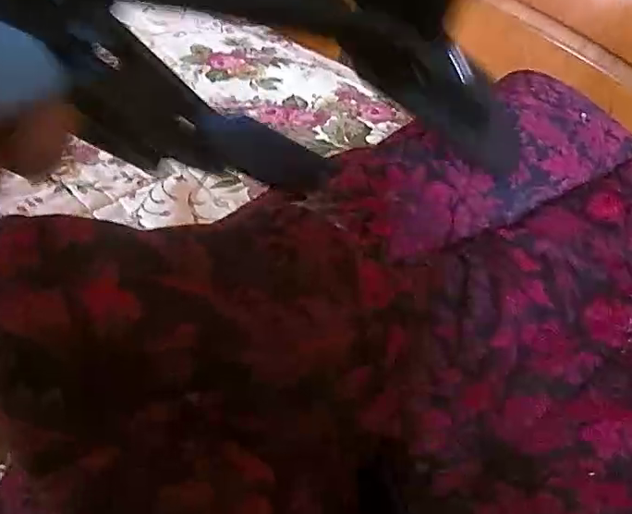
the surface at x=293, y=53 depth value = 23.2 inches
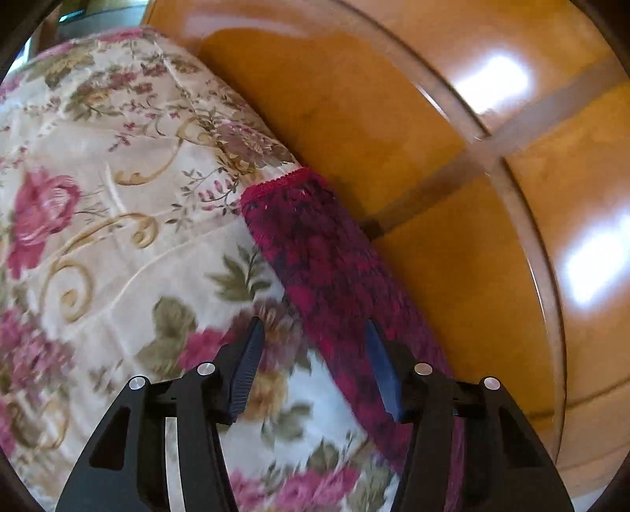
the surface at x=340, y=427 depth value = 5.0 inches
